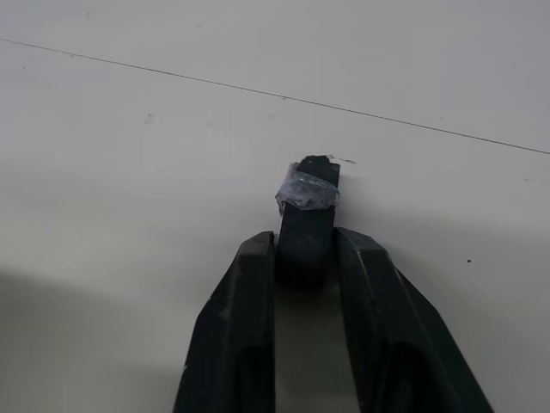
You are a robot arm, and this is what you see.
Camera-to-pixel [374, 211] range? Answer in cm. 10.9 cm
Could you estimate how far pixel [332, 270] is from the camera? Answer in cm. 9.7 cm
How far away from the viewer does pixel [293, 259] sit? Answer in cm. 8.9 cm
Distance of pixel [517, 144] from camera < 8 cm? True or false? False
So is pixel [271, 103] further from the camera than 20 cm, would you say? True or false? False
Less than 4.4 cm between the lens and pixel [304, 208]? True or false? False
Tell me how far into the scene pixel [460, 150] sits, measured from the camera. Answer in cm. 12.0 cm
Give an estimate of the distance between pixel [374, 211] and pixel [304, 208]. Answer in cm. 3.0 cm
